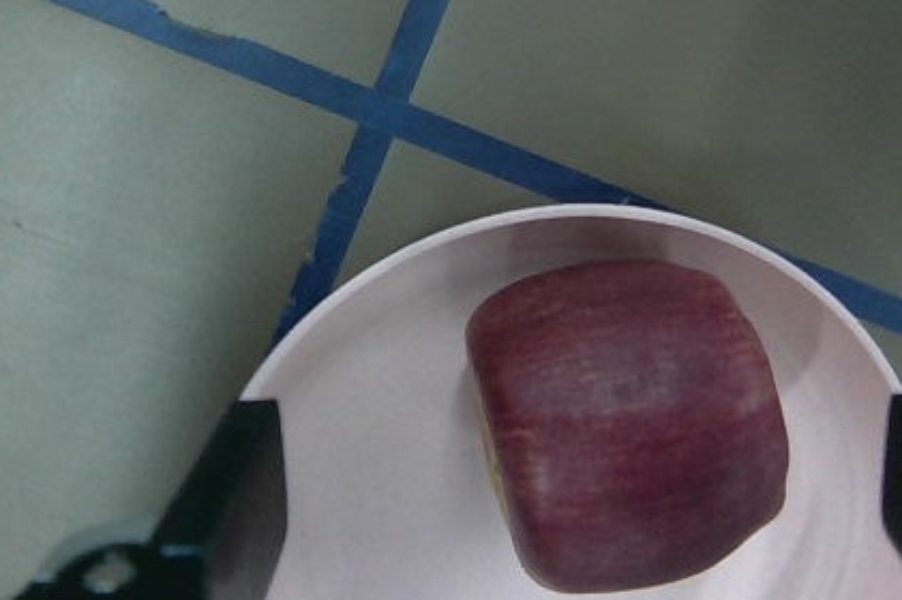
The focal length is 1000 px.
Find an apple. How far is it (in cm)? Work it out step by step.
Position in the image: (628, 421)
Endpoints: (599, 262), (667, 580)
Size in pixels = √((667 - 599)² + (580 - 262)²) = 325 px
True size ≈ 7.1 cm
Distance from the camera = focal length × true size / size in pixels = 1000 × 7.1 / 325 = 21.8 cm
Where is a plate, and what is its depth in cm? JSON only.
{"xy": [361, 532], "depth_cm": 27.9}
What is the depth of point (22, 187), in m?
0.259
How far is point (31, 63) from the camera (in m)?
0.253
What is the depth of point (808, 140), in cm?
27.4
